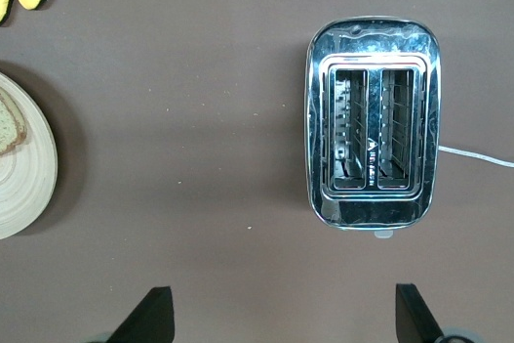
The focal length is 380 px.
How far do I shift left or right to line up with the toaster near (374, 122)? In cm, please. The arm's lateral step to align the jaws with the toaster near (374, 122) is 8.8 cm to the right.
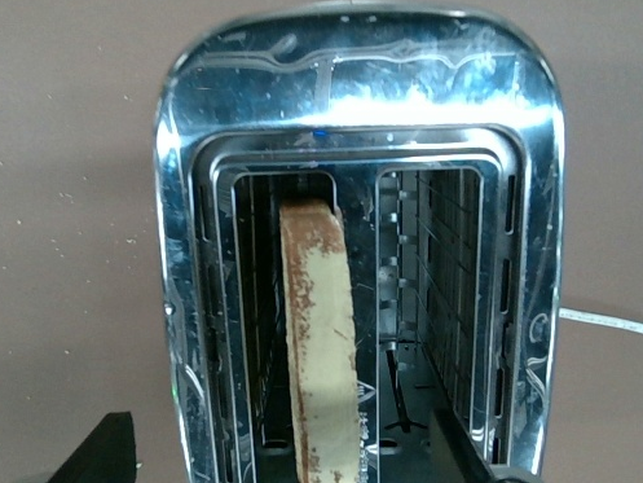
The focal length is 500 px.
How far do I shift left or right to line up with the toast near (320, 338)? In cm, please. The arm's lateral step to align the jaws with the toast near (320, 338) is 1.2 cm to the right.
